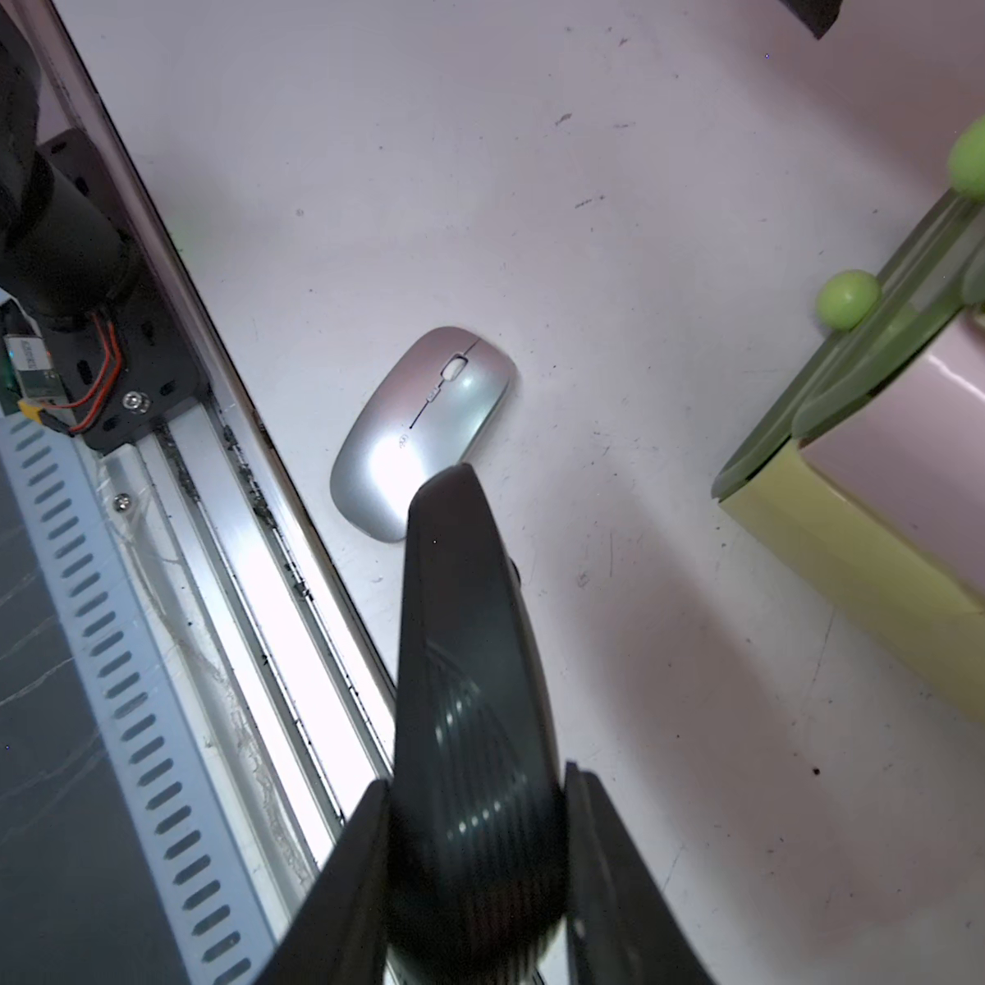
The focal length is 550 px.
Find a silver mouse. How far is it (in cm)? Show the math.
Position in the image: (424, 428)
Edges: (351, 524), (480, 337)
Size in the image = √((480 - 351)² + (524 - 337)²) = 227 px
Actual size ≈ 11.0 cm
Distance from the camera = focal length · actual size / size in the image = 550 · 11.0 / 227 = 26.7 cm
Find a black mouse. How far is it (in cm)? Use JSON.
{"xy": [475, 666], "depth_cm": 9.2}
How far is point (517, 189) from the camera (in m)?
0.320
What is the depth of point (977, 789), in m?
0.235
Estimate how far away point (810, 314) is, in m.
0.289
